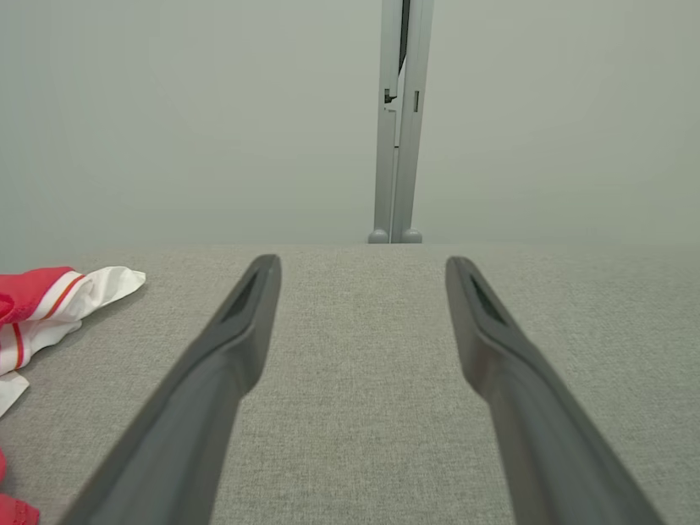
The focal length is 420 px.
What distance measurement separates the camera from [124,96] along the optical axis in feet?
2.19

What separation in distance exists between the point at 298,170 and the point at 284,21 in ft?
0.80

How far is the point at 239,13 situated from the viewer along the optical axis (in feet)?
2.06

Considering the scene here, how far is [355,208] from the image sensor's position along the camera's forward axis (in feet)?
2.62

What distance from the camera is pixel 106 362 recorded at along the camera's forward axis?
0.983 feet

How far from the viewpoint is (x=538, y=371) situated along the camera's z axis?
0.238 ft

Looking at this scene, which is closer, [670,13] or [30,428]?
[30,428]

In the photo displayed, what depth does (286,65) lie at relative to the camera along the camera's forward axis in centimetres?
66.8

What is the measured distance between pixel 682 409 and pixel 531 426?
282 mm

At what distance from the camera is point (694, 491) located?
219 millimetres

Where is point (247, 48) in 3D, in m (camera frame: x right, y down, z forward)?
(-0.165, -0.346, 0.651)

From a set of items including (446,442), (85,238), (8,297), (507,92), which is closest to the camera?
(446,442)

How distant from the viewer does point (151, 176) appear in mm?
735

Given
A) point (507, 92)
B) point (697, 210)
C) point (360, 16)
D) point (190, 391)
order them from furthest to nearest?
1. point (697, 210)
2. point (507, 92)
3. point (360, 16)
4. point (190, 391)

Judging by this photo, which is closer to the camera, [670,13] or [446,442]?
[446,442]

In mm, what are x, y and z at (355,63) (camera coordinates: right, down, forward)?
(11, -333, 675)

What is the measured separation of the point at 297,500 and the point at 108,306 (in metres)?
0.25

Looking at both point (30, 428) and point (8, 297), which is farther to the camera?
point (8, 297)

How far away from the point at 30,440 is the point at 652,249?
2.058 ft

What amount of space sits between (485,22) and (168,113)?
0.55 meters

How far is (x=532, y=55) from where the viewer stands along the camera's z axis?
0.68 m

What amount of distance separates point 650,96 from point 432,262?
622 millimetres

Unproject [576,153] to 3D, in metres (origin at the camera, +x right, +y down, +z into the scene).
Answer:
(0.432, -0.208, 0.773)
